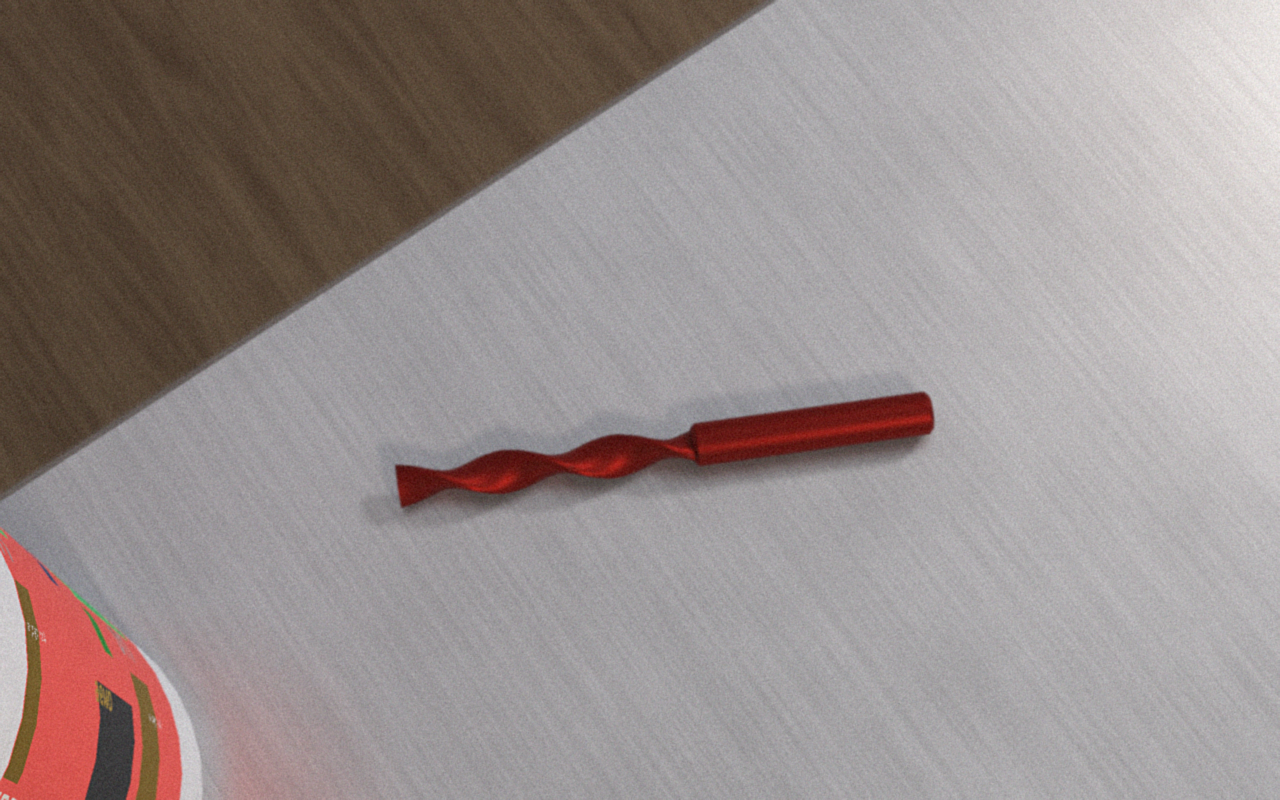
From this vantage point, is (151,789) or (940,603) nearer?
(151,789)

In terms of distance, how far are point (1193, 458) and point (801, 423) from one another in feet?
0.212

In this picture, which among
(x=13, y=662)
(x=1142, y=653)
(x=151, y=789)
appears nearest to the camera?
(x=13, y=662)

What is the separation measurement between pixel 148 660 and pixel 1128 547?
0.510 feet

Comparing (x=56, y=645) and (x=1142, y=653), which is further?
(x=1142, y=653)

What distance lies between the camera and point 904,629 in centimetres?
33.6

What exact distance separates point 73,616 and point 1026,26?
19.5 centimetres

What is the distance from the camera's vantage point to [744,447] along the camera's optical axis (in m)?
0.339

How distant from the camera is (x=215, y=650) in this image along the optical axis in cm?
33.6

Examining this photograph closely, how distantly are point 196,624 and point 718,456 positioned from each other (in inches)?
3.45

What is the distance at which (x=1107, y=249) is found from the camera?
0.356 meters

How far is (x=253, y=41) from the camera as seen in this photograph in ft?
3.754

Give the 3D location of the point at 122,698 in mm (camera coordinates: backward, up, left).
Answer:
(-283, -40, 69)

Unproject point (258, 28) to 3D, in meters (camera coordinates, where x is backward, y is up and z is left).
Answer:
(-1.147, 0.201, 0.207)

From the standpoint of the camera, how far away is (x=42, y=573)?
0.873 ft

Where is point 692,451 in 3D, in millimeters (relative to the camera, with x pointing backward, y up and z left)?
(-339, -8, -8)

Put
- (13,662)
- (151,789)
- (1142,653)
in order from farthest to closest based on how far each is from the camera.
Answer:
(1142,653), (151,789), (13,662)

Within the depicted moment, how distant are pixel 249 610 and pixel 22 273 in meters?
0.814

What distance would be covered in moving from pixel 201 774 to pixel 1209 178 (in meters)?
0.193

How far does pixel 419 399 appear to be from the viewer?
0.349 metres

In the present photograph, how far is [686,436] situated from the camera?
1.122 feet

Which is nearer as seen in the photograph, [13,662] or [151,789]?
[13,662]

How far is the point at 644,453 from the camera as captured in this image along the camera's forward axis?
1.115 ft
